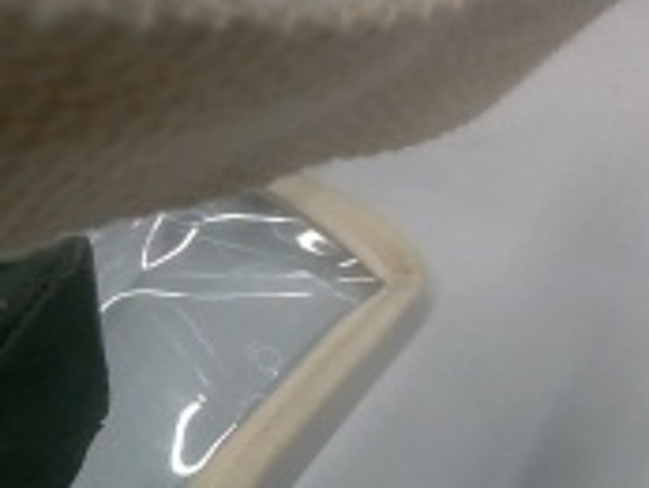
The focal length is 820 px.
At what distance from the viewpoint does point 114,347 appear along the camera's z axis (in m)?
0.175

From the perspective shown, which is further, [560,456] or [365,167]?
[365,167]

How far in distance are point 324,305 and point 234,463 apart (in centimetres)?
4.4

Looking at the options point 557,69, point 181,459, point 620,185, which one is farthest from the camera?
point 557,69

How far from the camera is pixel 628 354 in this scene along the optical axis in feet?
0.599

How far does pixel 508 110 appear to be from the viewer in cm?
23.4

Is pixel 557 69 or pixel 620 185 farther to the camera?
pixel 557 69

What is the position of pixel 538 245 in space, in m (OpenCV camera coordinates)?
(0.054, 0.000, 0.202)

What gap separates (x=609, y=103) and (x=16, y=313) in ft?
0.671

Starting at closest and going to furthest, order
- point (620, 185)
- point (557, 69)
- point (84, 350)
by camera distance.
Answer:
point (84, 350), point (620, 185), point (557, 69)

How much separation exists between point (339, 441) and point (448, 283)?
4.9cm

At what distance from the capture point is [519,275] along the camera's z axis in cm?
19.6

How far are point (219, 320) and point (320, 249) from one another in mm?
31

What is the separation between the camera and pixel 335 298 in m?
0.185

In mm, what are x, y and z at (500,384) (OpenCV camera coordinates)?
(39, 31, 176)

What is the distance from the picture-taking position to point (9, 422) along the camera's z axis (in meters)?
0.074

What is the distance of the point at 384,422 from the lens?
170 millimetres

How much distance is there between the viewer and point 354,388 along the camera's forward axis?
0.567ft

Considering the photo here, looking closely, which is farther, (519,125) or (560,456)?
(519,125)

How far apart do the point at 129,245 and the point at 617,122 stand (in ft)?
0.466

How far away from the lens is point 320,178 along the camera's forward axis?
0.216 m

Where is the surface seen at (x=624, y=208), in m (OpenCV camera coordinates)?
(0.080, -0.010, 0.211)

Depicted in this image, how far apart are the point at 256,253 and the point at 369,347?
0.038 meters
